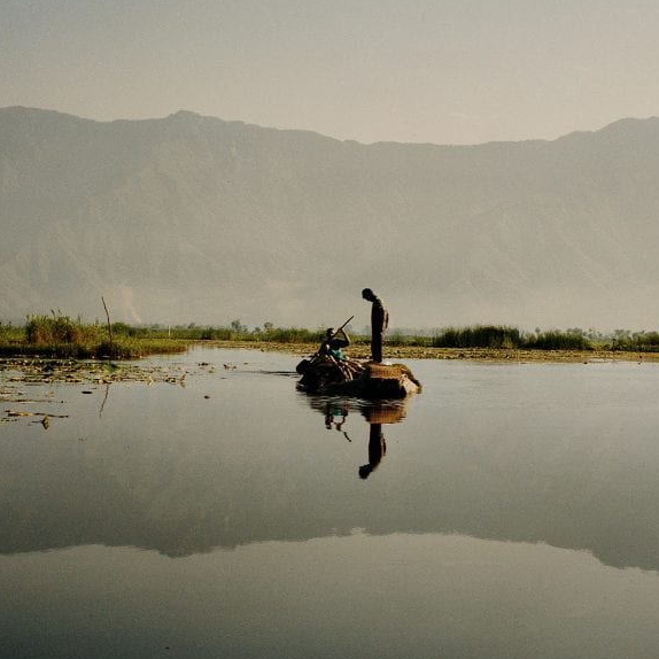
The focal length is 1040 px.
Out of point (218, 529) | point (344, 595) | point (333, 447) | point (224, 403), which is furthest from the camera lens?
point (224, 403)

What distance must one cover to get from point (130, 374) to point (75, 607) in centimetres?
2417

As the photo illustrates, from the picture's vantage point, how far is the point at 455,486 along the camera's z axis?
13.2m

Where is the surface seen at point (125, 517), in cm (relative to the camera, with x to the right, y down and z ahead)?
(-208, 192, 1064)

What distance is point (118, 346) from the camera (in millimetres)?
40665

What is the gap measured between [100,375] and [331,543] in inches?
829

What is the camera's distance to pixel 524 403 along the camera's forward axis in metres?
25.3

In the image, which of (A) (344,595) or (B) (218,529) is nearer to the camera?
(A) (344,595)

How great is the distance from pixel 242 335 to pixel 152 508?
5930cm

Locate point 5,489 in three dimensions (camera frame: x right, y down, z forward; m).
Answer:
(-3.73, 1.85, 11.99)

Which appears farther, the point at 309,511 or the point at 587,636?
the point at 309,511

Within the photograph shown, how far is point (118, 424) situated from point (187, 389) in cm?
834

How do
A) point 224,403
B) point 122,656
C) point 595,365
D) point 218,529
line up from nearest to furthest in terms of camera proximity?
point 122,656 < point 218,529 < point 224,403 < point 595,365

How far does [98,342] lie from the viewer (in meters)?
42.0

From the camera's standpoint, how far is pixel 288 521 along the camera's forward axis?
10596mm

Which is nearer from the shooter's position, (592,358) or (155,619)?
(155,619)

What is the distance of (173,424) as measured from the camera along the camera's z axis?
1888cm

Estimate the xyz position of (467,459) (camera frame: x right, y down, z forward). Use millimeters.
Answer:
(2074, 1955, 15570)

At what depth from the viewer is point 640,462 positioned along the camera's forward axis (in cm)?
1594

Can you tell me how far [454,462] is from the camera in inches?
599

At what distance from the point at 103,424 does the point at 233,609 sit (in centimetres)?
1138

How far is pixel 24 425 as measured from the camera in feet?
59.2

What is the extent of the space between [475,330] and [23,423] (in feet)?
145
